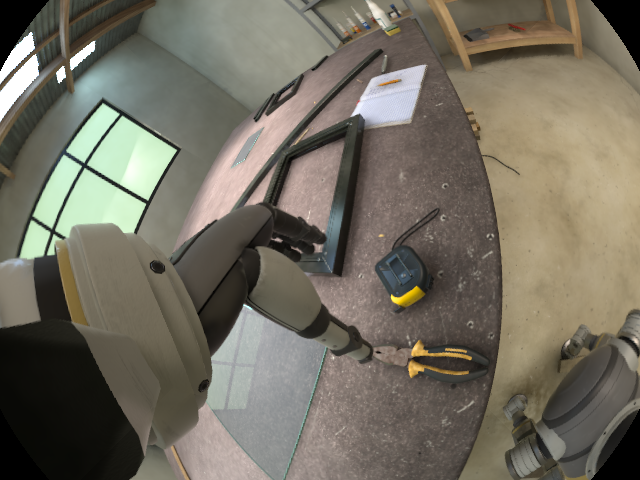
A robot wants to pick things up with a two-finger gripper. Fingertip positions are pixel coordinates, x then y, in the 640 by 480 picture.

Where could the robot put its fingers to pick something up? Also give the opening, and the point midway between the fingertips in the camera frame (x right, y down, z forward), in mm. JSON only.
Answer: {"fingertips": [[422, 384], [433, 334]], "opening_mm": 62, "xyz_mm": [124, 137, 202]}

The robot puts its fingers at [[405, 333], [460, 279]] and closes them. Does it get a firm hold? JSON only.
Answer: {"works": false, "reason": "misses"}

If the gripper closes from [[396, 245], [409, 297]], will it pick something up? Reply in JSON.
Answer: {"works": false, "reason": "finger_hits_object"}

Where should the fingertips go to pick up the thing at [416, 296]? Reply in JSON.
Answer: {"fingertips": [[383, 295], [433, 260]]}

